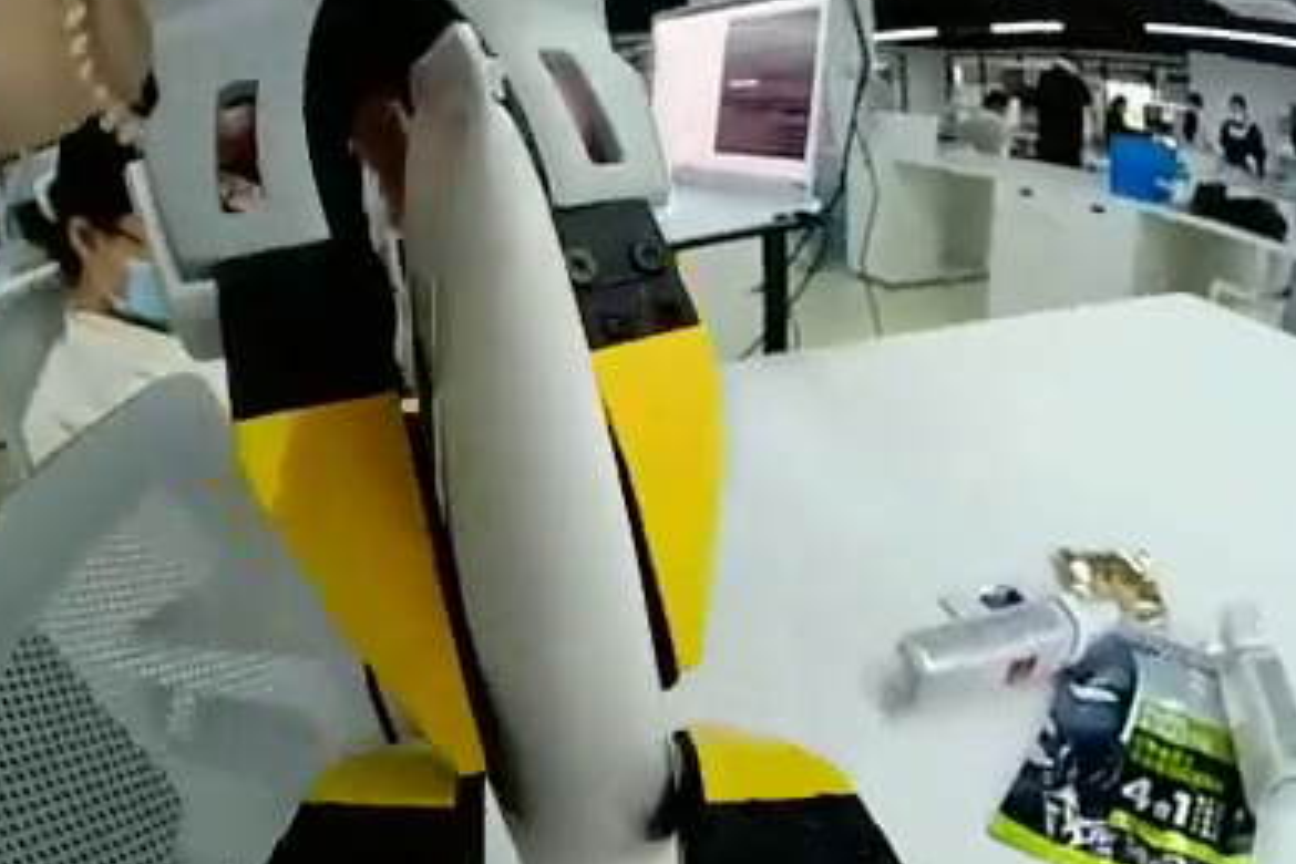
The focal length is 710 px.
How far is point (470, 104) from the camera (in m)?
0.073
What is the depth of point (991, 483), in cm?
41.2
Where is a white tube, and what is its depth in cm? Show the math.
Position in the image: (530, 476)
Endpoints: (442, 509), (618, 474)
Apparent span = sqrt((618 - 442)^2 + (509 - 474)^2) = 179 px
True span: about 2.0 cm
Distance = focal length * true span / apparent span = 710 * 2.0 / 179 = 7.9 cm
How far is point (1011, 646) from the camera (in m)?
0.243
